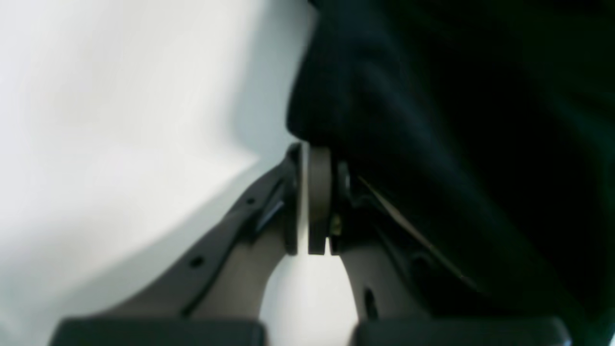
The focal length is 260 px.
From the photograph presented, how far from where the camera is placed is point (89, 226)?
10.1 cm

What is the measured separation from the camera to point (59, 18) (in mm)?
99

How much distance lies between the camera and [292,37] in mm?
116

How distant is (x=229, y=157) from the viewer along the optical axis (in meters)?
0.111

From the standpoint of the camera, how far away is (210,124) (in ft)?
0.359

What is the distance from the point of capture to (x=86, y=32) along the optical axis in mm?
101

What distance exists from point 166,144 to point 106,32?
0.163 feet

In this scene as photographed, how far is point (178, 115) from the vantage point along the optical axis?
0.351 feet

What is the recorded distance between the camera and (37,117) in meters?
0.098

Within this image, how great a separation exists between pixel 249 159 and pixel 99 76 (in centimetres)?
6.6

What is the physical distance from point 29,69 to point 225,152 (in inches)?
3.11

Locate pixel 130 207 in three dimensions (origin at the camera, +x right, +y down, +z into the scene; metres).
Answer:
(-0.072, 0.013, 0.103)

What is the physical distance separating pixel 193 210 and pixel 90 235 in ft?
0.130

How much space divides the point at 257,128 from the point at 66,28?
8.3 cm

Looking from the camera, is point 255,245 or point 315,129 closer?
point 255,245

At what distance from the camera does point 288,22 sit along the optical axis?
0.381 ft

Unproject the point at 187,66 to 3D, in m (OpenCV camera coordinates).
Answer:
(-0.052, -0.046, 0.108)

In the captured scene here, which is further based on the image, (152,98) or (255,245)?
(152,98)

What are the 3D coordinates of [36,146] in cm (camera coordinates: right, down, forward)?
(-10.6, -1.1, 9.8)

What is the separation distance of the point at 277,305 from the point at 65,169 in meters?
0.100
